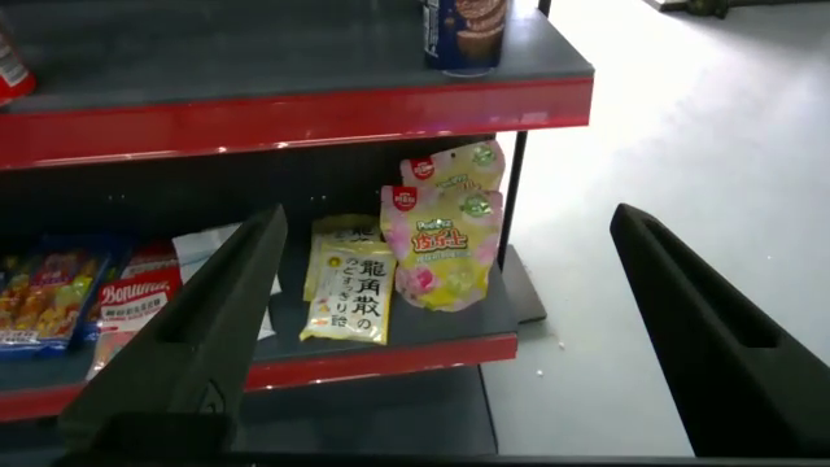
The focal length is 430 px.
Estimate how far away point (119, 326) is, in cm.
65.5
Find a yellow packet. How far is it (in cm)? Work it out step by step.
Location: (350, 304)
Opposite edges: (318, 288), (389, 295)
Size in the image = √((389 − 318)² + (295 − 288)²) = 71 px
Actual size ≈ 11.8 cm
Distance from the camera = focal length × actual size / size in the image = 430 × 11.8 / 71 = 71.5 cm
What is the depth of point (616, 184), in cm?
183.2
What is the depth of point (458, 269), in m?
0.65
